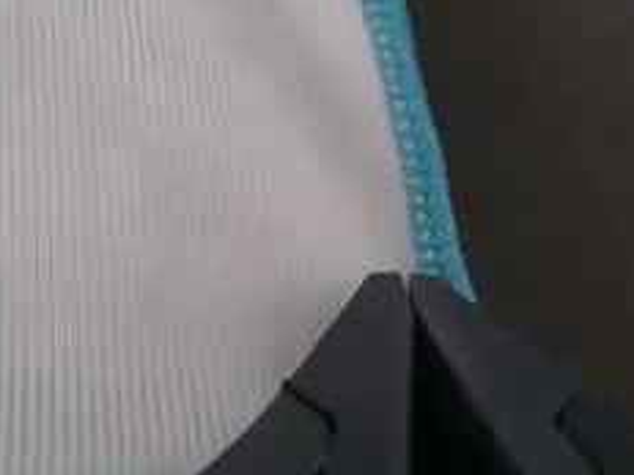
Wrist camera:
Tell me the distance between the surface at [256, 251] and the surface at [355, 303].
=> Around 0.020 meters.
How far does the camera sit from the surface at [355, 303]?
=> Estimated at 0.098 meters.
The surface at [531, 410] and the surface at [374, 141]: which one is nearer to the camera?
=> That would be the surface at [531, 410].
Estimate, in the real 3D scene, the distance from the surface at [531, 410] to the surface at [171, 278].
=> Close to 0.053 meters.
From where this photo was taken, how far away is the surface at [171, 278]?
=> Somewhere near 0.111 meters.
